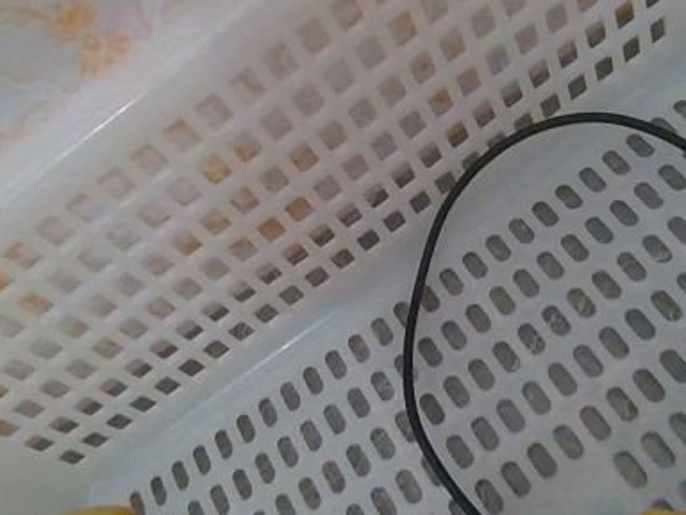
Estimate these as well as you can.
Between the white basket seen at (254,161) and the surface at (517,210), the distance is 8.8 cm.
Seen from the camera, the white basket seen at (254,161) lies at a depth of 19.6 cm.
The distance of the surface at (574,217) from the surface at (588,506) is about 8.8 cm.
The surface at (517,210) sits 22.7 cm from the camera.
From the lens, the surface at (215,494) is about 23.1 cm away.
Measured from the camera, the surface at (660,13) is 21.7 cm away.
